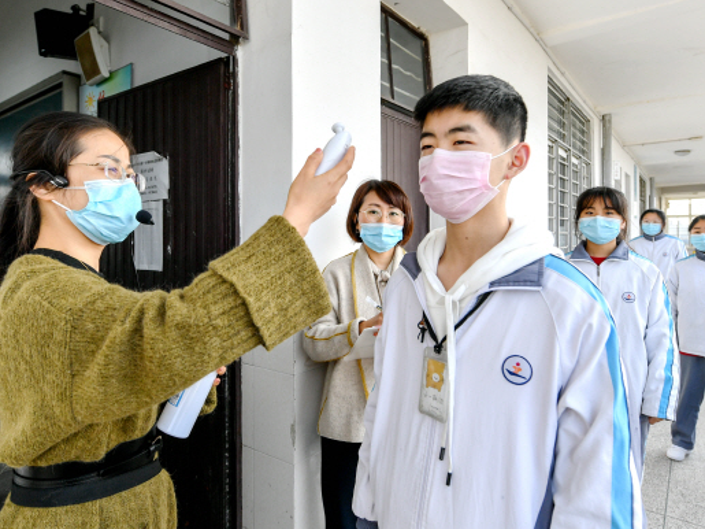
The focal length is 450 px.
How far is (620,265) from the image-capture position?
2.47 m

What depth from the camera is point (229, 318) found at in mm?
671

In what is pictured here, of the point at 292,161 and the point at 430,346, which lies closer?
the point at 430,346

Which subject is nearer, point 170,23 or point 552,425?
point 552,425

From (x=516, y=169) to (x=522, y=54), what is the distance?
12.0 feet

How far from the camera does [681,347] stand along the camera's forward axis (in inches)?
134

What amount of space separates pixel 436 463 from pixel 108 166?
1038 mm

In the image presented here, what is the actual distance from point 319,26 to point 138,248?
1500 millimetres

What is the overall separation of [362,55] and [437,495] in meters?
1.94

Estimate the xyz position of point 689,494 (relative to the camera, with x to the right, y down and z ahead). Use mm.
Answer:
(2155, 1469, 2869)

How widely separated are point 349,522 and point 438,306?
46.8 inches

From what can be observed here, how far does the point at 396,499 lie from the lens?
107 cm

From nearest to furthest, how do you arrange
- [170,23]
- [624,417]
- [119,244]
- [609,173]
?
[624,417]
[170,23]
[119,244]
[609,173]

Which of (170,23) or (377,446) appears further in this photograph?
(170,23)

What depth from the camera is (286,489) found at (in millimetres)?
1823

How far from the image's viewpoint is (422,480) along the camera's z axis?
102 cm

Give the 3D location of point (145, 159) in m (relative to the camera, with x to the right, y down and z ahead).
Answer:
(-1.10, -0.56, 2.37)

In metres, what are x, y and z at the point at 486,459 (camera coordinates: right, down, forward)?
(0.28, 0.41, 0.95)

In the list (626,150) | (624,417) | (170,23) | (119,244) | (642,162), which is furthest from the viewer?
(642,162)

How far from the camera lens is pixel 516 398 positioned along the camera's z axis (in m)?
0.93

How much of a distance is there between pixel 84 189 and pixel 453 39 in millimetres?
3007

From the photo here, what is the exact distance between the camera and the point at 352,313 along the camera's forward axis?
184 centimetres

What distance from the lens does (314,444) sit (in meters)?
1.89
